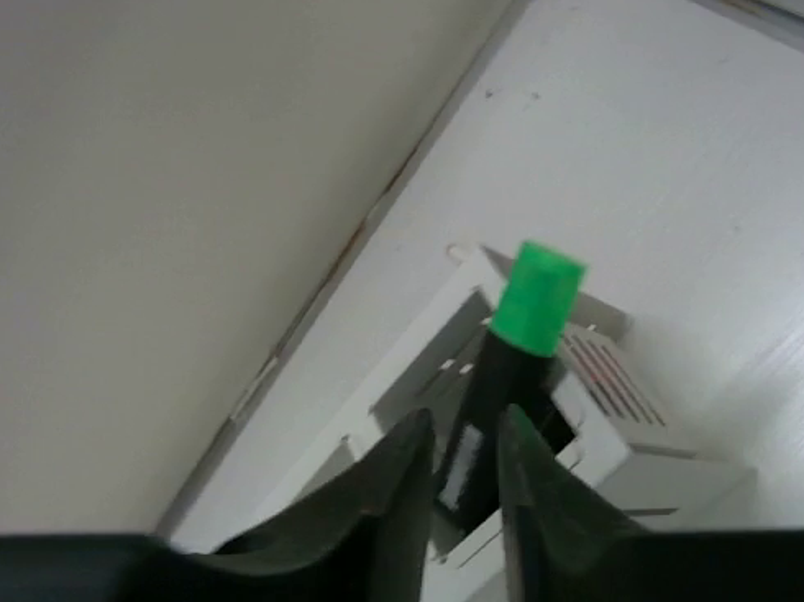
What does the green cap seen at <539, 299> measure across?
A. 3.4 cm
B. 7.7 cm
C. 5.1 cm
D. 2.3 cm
D.
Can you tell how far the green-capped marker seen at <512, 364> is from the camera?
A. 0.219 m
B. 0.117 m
A.
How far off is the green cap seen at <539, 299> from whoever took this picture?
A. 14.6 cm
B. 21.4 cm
B.
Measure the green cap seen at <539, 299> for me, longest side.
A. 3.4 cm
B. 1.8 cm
A.
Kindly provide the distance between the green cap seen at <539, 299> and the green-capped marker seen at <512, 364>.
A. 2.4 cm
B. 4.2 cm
A.
